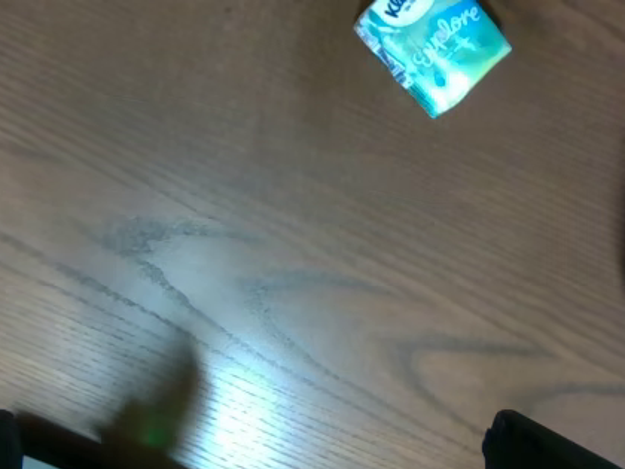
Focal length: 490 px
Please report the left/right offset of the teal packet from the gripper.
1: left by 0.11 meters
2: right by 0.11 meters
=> 2
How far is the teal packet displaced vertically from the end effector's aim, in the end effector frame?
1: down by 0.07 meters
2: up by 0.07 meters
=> 2
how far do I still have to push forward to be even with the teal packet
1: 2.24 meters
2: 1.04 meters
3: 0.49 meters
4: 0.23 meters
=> 4
